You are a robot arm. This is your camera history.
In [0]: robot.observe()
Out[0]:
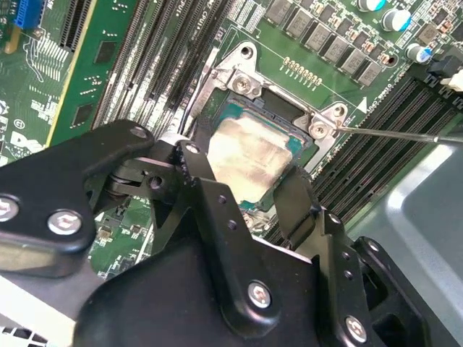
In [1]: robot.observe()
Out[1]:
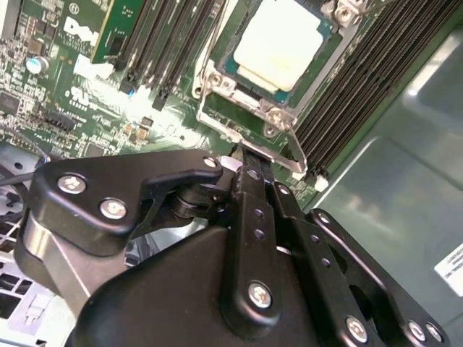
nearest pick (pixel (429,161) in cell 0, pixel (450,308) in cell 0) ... pixel (450,308) in cell 0
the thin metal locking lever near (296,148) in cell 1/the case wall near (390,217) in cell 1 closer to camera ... the case wall
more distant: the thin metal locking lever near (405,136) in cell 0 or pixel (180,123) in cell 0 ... pixel (180,123) in cell 0
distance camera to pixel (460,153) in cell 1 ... 14 cm
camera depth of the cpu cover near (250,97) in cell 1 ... 18 cm
